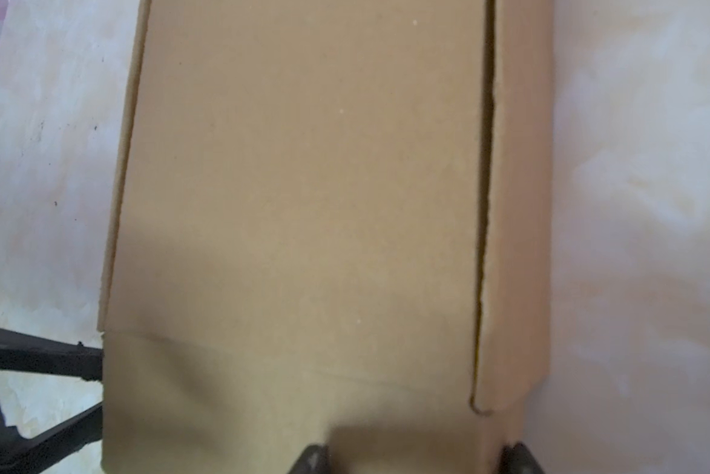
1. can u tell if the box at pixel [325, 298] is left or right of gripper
left
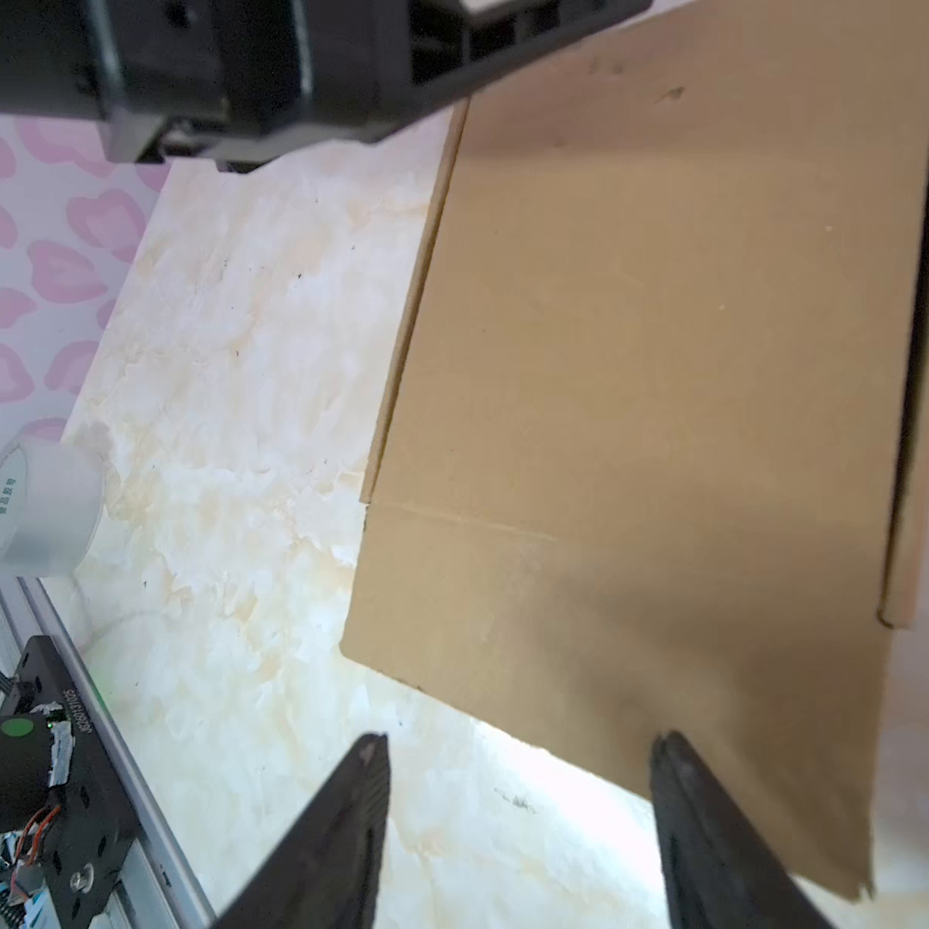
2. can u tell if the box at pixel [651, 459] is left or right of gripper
right
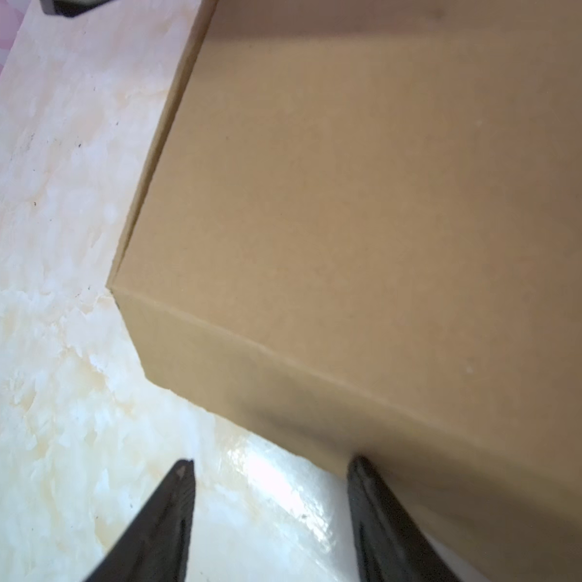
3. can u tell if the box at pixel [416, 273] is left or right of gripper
right
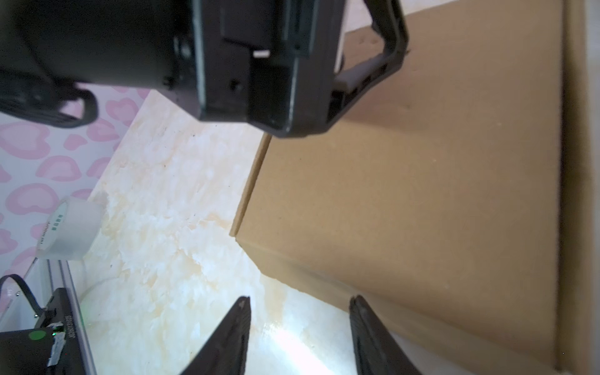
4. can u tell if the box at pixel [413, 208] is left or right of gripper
right
